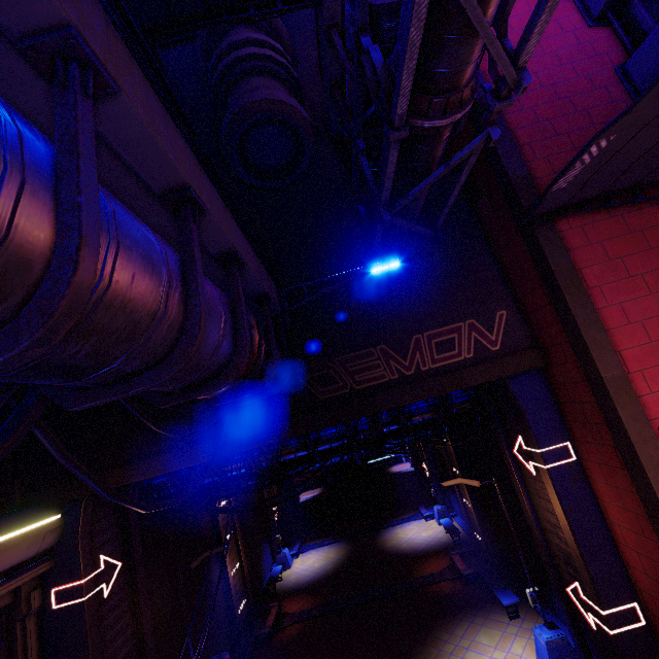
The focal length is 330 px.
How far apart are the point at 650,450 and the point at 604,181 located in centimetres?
559

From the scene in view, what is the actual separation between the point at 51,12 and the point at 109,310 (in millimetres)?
1756

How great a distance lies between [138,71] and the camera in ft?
9.26

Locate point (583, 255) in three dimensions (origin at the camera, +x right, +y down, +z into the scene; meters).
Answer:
(5.94, -1.72, 7.71)

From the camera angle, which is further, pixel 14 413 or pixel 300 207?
pixel 300 207

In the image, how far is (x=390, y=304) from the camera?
9.81 metres

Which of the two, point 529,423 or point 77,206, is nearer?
point 77,206

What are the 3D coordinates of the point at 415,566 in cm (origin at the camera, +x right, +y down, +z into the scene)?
(485, 1339, 1859)

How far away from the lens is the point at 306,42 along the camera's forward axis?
1333cm

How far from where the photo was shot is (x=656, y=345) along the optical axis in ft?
23.6

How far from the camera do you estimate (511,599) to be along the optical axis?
12953 mm

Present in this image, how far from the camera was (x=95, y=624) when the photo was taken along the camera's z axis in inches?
344

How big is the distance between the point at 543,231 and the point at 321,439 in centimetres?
974

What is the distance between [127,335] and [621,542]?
1151 centimetres

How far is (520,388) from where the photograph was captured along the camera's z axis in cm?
918

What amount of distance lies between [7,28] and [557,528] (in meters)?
13.5

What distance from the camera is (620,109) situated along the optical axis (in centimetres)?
848

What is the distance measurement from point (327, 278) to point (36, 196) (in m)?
7.03

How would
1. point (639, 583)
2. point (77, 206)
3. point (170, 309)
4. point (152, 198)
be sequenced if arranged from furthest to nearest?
1. point (639, 583)
2. point (152, 198)
3. point (170, 309)
4. point (77, 206)

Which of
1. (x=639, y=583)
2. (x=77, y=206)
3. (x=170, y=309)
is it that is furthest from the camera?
(x=639, y=583)

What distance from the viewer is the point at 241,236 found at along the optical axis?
5488 mm

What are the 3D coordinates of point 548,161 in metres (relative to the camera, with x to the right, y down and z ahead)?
(5.50, -4.23, 8.28)

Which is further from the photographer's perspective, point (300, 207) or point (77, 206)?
point (300, 207)
